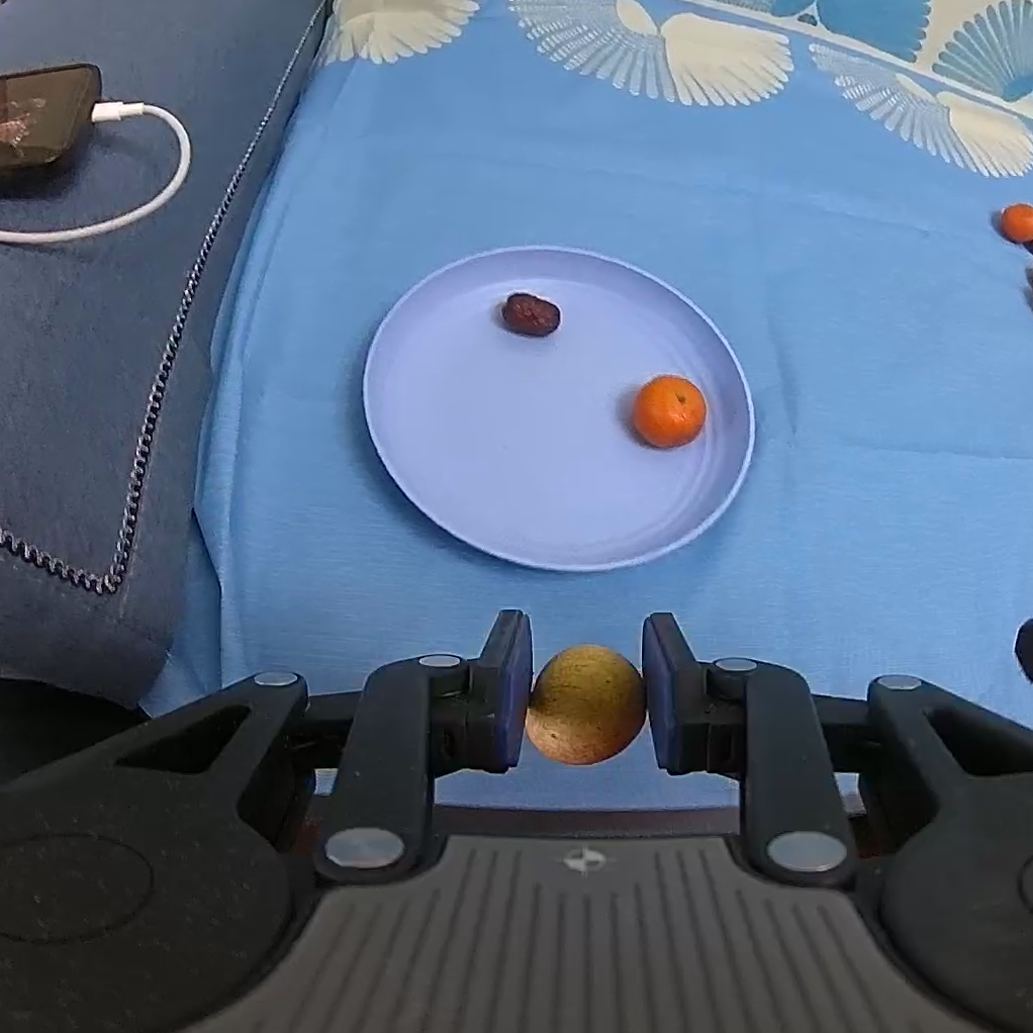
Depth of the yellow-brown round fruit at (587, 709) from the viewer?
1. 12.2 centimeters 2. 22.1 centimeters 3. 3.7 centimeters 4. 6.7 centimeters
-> 1
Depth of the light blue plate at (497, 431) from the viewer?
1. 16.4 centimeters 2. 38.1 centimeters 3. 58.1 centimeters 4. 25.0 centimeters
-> 2
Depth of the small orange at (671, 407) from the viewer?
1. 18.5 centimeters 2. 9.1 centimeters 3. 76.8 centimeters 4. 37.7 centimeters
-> 4
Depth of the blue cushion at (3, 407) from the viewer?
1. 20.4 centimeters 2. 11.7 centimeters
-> 1
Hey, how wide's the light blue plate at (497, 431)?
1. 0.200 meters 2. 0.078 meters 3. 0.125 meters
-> 1
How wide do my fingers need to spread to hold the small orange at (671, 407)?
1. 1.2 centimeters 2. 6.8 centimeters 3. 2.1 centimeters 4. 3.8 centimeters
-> 4
